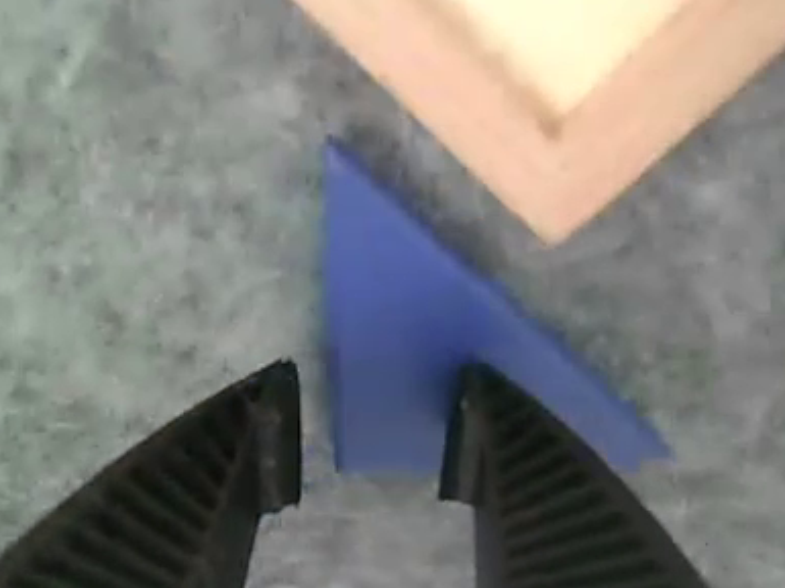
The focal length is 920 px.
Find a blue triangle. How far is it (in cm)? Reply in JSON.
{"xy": [412, 311], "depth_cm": 12.5}
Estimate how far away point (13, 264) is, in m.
0.126
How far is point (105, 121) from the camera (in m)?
0.119
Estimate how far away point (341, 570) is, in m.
0.146
